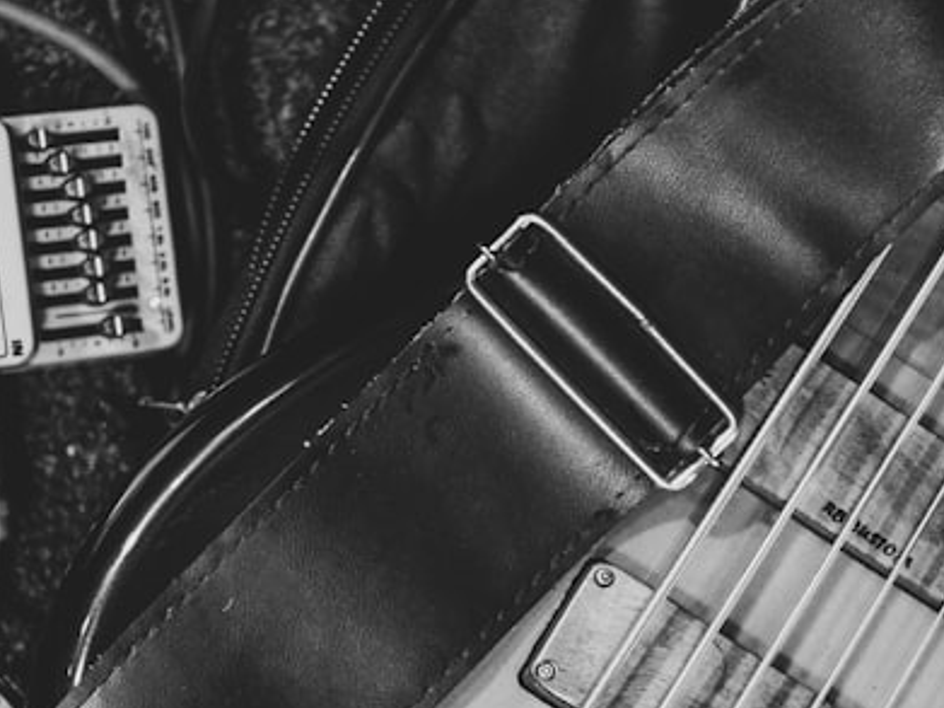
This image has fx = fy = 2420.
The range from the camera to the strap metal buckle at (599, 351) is 565 mm.
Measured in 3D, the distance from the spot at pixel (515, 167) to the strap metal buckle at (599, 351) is 113 mm.
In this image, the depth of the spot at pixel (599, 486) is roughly 567 mm.
